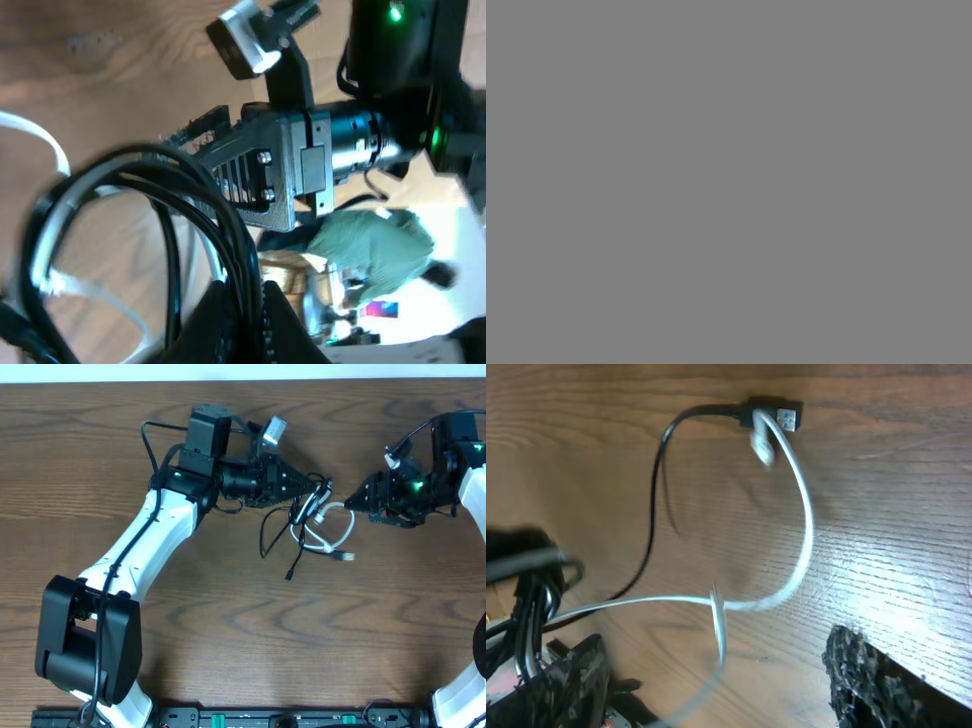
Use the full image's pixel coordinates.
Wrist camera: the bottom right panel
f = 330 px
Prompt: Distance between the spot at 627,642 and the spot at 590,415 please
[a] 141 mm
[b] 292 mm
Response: [b]

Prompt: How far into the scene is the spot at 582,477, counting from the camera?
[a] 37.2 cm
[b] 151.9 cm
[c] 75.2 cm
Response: [a]

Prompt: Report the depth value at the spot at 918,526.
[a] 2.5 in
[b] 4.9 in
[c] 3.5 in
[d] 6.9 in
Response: [d]

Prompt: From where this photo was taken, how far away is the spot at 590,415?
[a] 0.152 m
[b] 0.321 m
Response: [b]

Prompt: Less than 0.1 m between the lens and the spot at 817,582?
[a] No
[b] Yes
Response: [a]

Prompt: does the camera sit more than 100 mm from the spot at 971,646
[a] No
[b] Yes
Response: [b]

